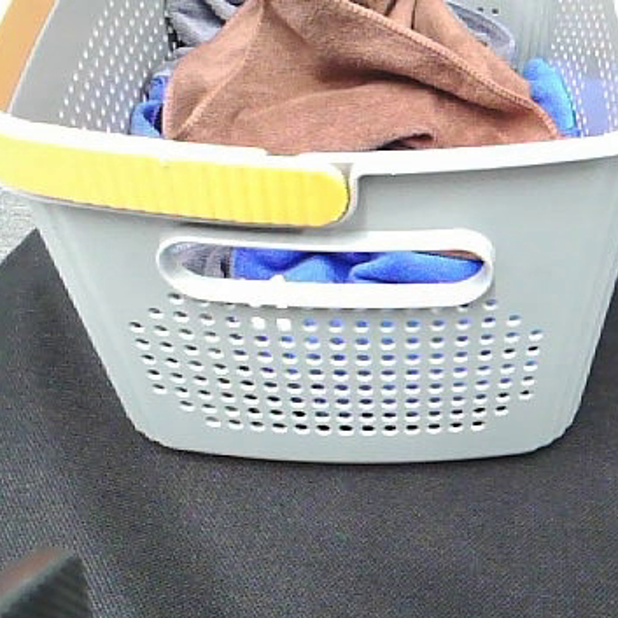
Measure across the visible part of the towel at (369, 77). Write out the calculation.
Real size ≈ 19.3 cm
Endpoints: (172, 77), (520, 77)
Size in pixels = 520 − 172 = 348 px
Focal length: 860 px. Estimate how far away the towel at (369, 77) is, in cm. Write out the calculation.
Depth = focal length × real size ÷ size in pixels = 860 × 19.3 ÷ 348 = 47.7 cm
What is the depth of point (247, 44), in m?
0.492
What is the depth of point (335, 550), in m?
0.398
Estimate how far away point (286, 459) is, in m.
0.418
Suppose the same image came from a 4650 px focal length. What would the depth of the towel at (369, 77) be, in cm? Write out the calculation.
Depth = focal length × real size ÷ size in pixels = 4650 × 19.3 ÷ 348 = 257.9 cm
